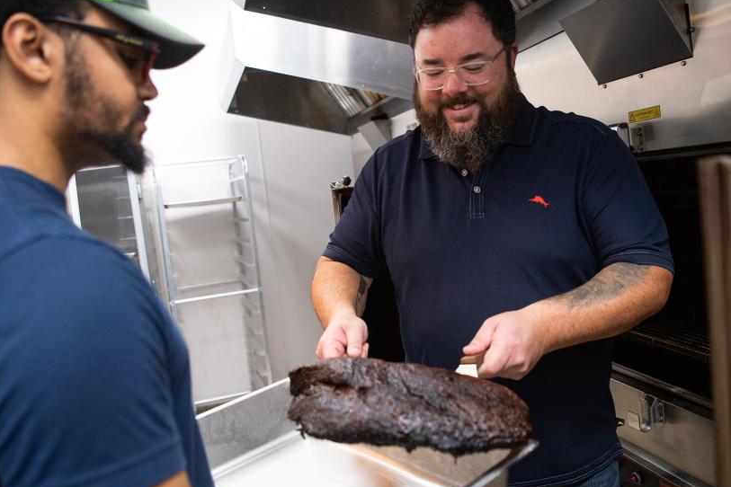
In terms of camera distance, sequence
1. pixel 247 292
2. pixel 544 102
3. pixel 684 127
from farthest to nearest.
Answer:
pixel 247 292
pixel 544 102
pixel 684 127

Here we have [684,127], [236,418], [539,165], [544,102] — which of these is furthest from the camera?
[544,102]

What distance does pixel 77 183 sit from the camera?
3.10 meters

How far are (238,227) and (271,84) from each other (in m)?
1.18

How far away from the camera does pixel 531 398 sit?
3.78ft

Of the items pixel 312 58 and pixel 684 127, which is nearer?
pixel 684 127

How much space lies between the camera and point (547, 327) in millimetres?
964

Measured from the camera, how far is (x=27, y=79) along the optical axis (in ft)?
1.87

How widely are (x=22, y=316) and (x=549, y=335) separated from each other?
796mm

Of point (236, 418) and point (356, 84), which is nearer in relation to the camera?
point (236, 418)

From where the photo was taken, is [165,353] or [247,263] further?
[247,263]

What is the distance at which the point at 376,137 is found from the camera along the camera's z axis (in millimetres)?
3299

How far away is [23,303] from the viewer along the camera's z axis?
17.9 inches

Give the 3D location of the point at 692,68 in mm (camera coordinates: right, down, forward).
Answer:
(873, -466, 1470)

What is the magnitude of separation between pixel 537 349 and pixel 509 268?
26 cm

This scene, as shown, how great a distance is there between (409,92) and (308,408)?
63.5 inches

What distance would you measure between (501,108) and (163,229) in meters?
2.58

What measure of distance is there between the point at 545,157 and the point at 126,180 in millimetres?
2688

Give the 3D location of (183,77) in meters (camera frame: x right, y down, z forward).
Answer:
(-1.21, -1.11, 3.73)

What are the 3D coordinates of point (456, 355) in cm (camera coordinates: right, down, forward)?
(20, 25, 122)

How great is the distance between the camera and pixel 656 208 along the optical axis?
1.13m

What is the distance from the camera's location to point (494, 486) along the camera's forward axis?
73 cm

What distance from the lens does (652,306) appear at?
41.7 inches
